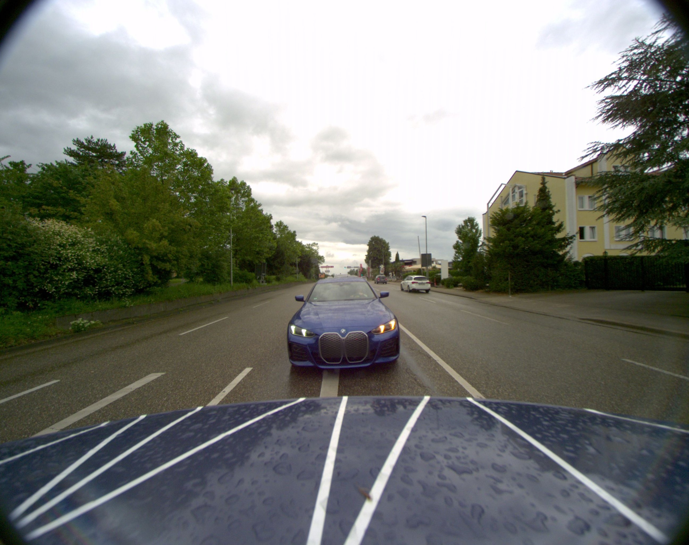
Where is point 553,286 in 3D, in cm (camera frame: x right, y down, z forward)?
(1320, 71, 1536)

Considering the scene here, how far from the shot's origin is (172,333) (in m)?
7.95

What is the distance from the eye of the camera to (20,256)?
691 centimetres

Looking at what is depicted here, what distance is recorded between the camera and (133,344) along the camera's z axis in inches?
261

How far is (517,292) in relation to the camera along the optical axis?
1543 centimetres

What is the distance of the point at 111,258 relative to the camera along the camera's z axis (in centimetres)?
958

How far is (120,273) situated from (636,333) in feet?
57.3

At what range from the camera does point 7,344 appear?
5.96m

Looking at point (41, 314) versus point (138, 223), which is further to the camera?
point (138, 223)

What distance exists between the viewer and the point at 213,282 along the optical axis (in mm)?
18299

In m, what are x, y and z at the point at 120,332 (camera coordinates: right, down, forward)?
(-7.83, 1.99, 8.41)

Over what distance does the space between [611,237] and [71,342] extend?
4017cm

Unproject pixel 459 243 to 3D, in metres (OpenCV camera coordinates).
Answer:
(20.75, -5.80, 44.22)

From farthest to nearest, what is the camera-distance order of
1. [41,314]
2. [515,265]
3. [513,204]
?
[513,204]
[515,265]
[41,314]

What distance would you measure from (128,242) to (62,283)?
9.48 ft

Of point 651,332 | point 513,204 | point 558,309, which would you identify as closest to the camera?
point 651,332

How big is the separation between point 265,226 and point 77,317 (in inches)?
736

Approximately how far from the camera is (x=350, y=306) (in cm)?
483

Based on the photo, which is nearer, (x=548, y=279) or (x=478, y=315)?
(x=478, y=315)

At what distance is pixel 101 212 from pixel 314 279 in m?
66.0

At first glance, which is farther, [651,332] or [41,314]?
[41,314]

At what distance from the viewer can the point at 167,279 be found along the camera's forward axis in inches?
526

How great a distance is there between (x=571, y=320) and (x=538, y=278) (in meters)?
7.98
